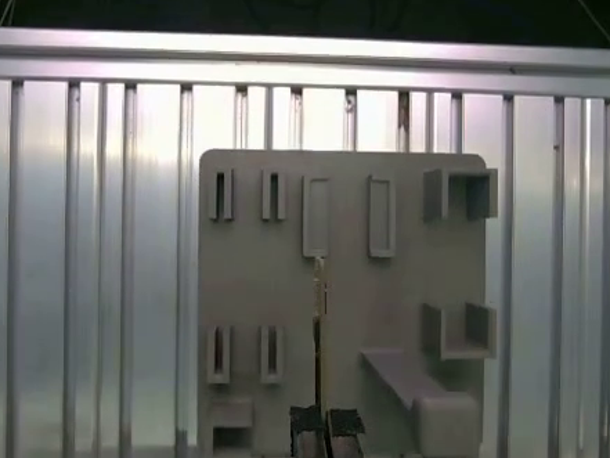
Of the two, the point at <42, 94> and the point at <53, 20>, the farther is the point at <53, 20>.
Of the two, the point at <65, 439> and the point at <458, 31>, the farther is the point at <458, 31>.
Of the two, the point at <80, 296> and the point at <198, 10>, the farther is the point at <198, 10>.
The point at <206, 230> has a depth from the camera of 39cm.
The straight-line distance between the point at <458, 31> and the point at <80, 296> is 114cm.
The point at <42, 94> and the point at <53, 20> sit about 97cm from each other.
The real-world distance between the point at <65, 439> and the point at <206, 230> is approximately 18cm.
